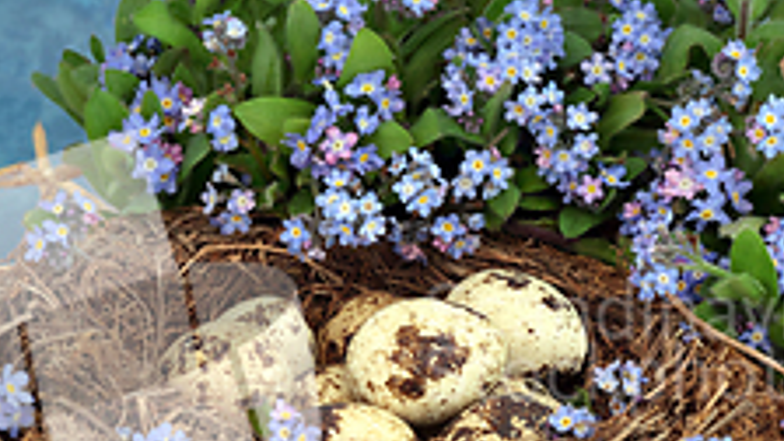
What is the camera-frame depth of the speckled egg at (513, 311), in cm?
63.6
